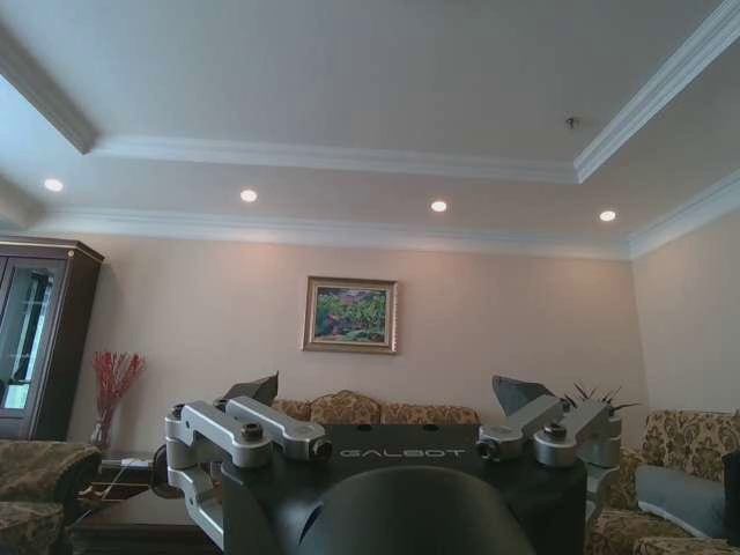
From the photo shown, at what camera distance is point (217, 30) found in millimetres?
2175

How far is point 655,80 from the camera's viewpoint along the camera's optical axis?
7.790 ft

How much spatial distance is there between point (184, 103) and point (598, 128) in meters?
2.558

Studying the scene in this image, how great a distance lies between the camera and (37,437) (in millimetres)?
3167

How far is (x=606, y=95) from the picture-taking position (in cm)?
252.3

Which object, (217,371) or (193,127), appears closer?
(193,127)

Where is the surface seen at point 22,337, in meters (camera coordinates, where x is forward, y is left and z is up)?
(3.344, 2.554, -0.418)

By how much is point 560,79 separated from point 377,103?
3.309 ft

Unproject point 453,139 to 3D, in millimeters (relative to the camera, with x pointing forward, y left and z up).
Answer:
(2982, -588, 936)

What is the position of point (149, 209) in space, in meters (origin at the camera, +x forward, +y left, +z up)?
(3.987, 1.903, 0.631)

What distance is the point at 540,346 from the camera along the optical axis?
3.899m

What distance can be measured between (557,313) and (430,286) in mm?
1153

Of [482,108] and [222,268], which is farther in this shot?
[222,268]

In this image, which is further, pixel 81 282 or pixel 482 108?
pixel 81 282

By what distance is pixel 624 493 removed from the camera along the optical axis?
7.417 ft

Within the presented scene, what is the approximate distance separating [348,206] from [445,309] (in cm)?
122.0

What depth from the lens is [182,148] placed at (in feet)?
10.174

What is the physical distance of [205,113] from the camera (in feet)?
9.210

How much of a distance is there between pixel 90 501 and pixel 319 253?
240.4cm

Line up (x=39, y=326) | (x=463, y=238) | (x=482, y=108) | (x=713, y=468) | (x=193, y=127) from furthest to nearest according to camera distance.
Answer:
(x=463, y=238)
(x=39, y=326)
(x=193, y=127)
(x=482, y=108)
(x=713, y=468)

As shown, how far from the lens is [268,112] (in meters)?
2.789

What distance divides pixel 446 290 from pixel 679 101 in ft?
7.061

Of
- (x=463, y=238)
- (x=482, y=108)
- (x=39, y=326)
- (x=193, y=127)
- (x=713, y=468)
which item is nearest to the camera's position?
(x=713, y=468)
